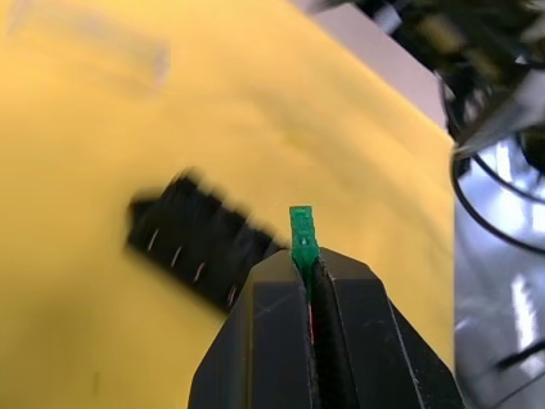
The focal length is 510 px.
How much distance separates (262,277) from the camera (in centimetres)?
7.9

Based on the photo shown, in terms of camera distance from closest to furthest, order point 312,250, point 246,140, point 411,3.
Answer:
point 312,250, point 411,3, point 246,140

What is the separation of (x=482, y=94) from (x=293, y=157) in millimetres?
154

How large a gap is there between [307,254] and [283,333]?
2.8cm

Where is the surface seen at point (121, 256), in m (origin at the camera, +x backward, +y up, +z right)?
(-0.233, -0.024, -0.071)

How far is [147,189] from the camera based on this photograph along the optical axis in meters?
0.267

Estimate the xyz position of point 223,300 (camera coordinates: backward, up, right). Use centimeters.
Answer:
(-23.8, -4.5, -2.4)

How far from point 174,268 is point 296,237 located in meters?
0.149

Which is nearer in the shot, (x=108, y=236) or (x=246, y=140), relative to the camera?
(x=108, y=236)

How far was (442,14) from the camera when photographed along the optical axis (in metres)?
0.219

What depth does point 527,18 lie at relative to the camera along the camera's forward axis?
0.204 m

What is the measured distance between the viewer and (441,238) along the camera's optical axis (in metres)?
0.410

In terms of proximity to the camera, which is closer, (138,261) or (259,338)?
(259,338)

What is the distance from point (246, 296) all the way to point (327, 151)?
12.80 inches

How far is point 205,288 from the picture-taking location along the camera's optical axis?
0.237 meters

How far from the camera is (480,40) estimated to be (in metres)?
0.214

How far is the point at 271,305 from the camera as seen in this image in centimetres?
7.1

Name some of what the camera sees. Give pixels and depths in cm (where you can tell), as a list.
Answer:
- clear cover (93, 36)
- green fuse (301, 237): 9.7 cm
